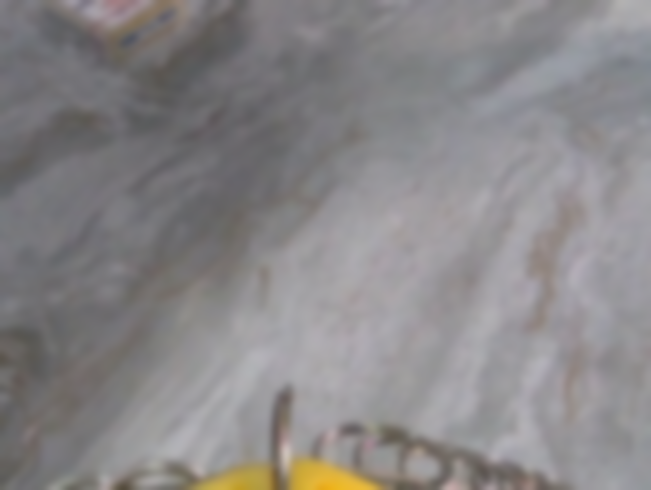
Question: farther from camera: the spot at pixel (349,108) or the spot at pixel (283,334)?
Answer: The spot at pixel (349,108) is the more distant one.

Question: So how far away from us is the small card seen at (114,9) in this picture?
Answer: It's about 41.9 cm away.

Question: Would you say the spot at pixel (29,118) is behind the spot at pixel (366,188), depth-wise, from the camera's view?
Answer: yep

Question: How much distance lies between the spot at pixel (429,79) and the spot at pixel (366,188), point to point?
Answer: Straight line: 8.9 cm.

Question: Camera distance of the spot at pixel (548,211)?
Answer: Roughly 31.3 cm from the viewpoint.

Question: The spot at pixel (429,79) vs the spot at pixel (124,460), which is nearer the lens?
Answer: That would be the spot at pixel (124,460).

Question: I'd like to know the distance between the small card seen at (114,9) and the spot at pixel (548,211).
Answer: It's about 29.3 cm.

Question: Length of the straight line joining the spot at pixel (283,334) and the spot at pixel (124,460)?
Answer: Straight line: 8.1 cm.

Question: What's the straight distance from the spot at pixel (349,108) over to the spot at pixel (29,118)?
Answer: Straight line: 19.1 cm.

